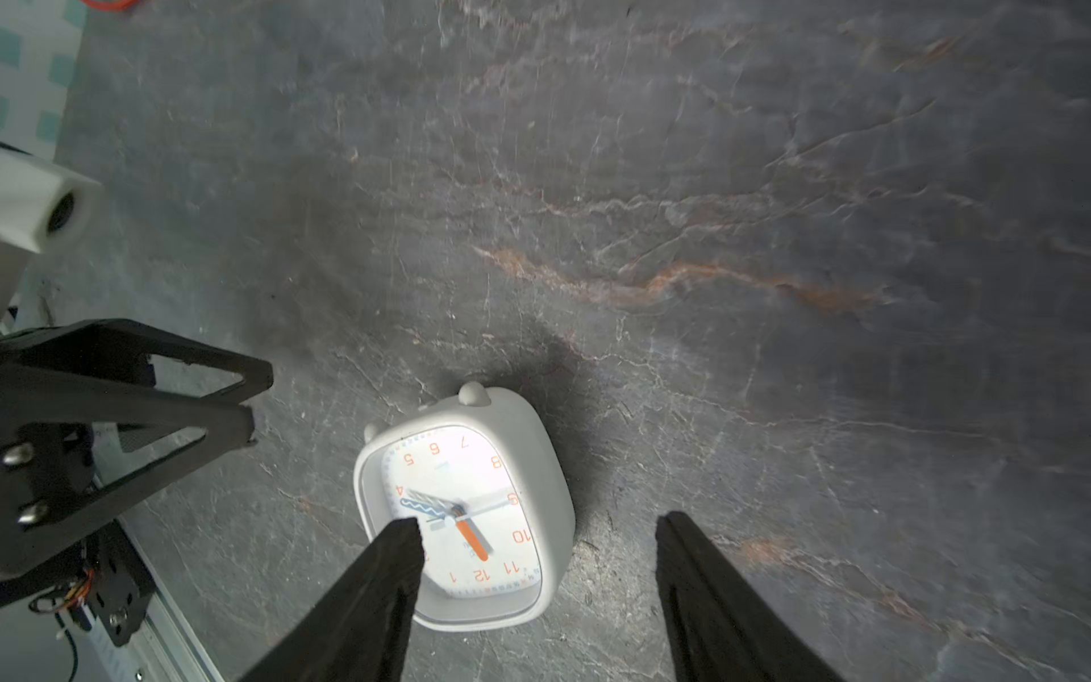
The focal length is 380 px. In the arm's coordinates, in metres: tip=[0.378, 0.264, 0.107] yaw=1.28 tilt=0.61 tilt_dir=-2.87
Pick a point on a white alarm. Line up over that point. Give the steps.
White alarm: pixel (463, 470)
Spot straight below the gripper: (608, 452)
Error right in the image ≈ -0.060 m
Error up in the image ≈ -0.006 m
Image right, in the arm's axes = (cos(yaw), sin(yaw)) = (cos(1.28), sin(1.28)) = (0.287, 0.958)
Image up, in the arm's axes = (-sin(yaw), cos(yaw)) = (-0.958, 0.287)
Move = error right × image right + error up × image up = -0.060 × (0.287, 0.958) + (-0.006) × (-0.958, 0.287) = (-0.011, -0.059) m
New position = tip + move = (0.378, 0.264) + (-0.011, -0.059) = (0.367, 0.205) m
Length of the move = √((-0.011)² + (-0.059)²) = 0.060 m
Lined up already (within 0.02 m)? 0.060 ≥ 0.02, so no
